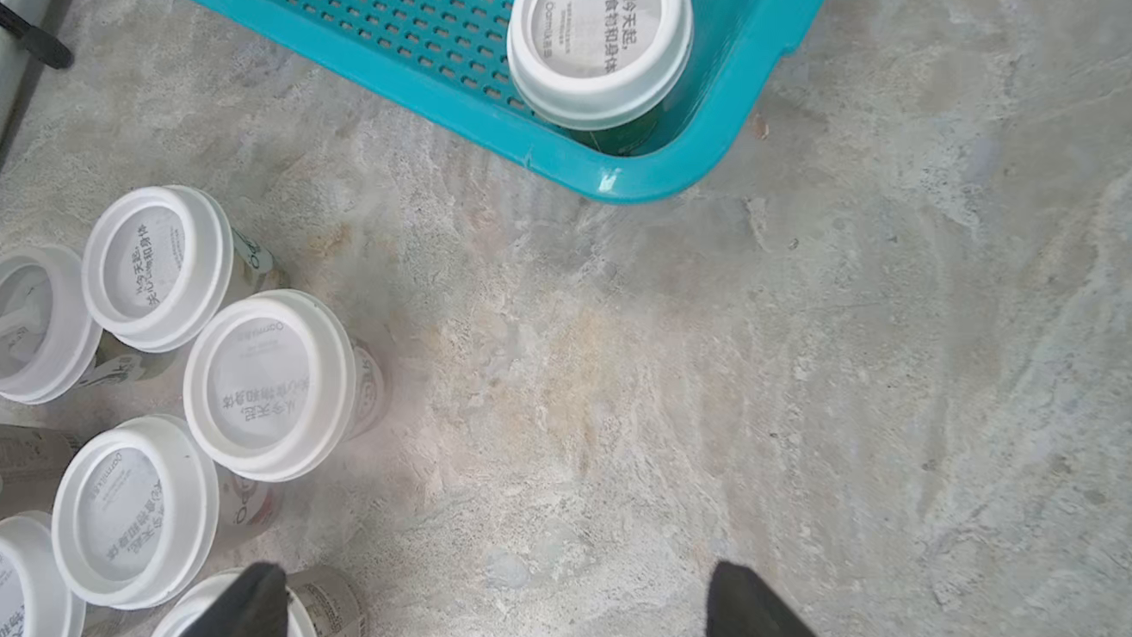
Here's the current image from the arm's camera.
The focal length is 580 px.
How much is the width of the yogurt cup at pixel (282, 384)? Around 2.9 inches across.
